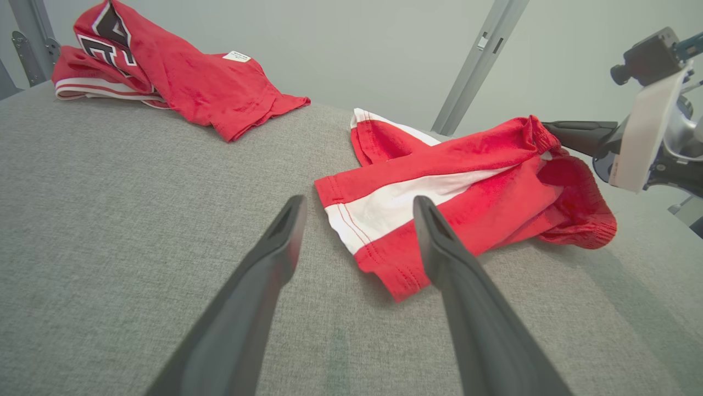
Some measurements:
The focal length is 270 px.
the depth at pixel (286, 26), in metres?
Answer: 0.590
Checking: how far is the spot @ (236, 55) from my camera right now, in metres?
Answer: 0.358
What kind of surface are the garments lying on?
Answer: They are lying on a flat, grey surface that looks like fabric.
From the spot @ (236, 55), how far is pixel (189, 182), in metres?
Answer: 0.227
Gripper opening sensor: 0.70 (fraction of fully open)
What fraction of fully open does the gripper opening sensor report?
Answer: 0.70 of fully open
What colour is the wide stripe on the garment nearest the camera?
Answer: The wide stripe is white.
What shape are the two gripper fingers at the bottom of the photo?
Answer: They are long and narrow, tapering towards their tips.
